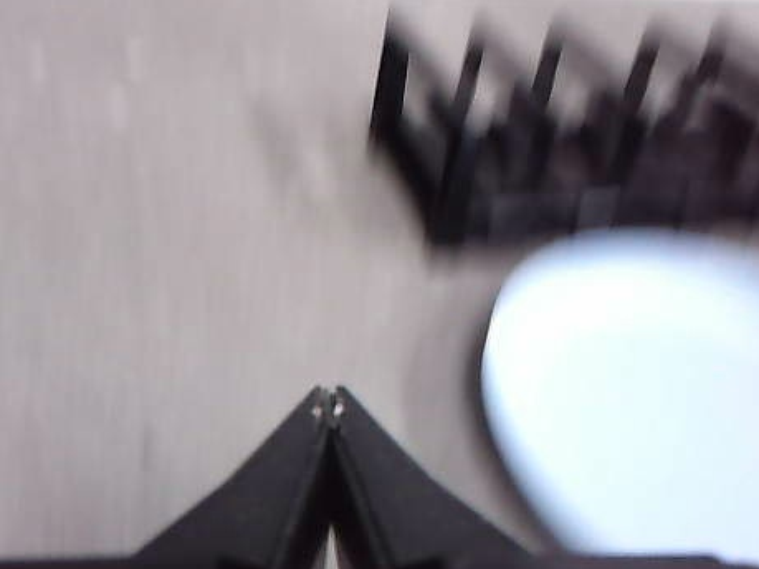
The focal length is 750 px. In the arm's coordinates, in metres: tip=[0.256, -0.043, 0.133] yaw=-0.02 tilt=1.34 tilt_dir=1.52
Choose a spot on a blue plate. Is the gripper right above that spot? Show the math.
Blue plate: at (663, 392)
Where the gripper would land: below the picture
Offset right in the picture ~ 0.150 m
Offset up in the picture ~ 0.129 m
Picture right, in the arm's axes = (cos(yaw), sin(yaw)) = (cos(-0.02), sin(-0.02)) = (1.000, -0.020)
Picture up, in the arm's axes = (-sin(yaw), cos(yaw)) = (0.020, 1.000)
Move = offset right * picture right + offset up * picture up = 0.150 * (1.000, -0.020) + 0.129 * (0.020, 1.000) = (0.153, 0.126) m
New position = tip + move = (0.256, -0.043) + (0.153, 0.126) = (0.409, 0.083) m
Distance to move = sqrt(0.153**2 + 0.126**2) = 0.198 m
Lined up (within 0.02 m)? 0.198 >= 0.02, so no
